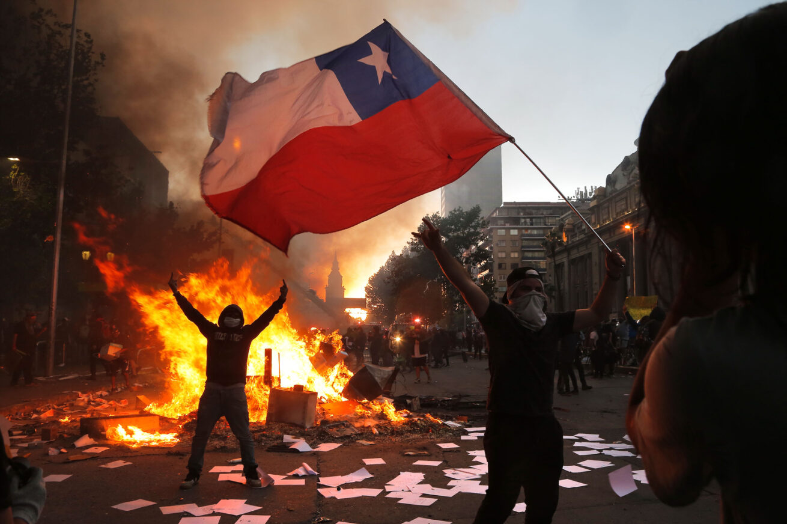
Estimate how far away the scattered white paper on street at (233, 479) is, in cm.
665.2
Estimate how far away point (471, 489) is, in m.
6.078
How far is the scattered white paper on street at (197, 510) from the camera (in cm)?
540.6
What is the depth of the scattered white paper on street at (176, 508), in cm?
549.2
